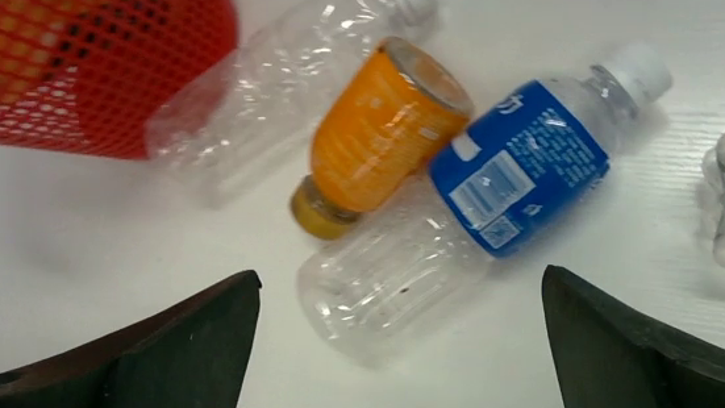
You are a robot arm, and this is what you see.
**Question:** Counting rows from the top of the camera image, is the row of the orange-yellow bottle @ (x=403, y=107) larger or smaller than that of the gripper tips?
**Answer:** smaller

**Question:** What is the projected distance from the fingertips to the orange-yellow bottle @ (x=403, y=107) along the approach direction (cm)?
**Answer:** 12.6 centimeters

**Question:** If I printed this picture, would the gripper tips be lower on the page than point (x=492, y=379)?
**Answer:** no

